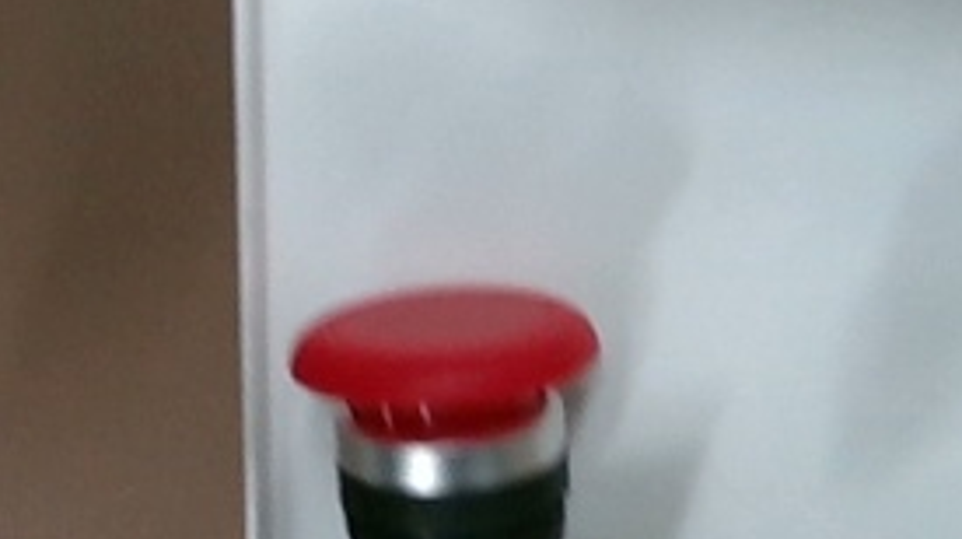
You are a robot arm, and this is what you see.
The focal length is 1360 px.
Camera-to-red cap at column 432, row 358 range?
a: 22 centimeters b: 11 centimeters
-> a
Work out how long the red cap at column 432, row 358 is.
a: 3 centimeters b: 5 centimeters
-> b
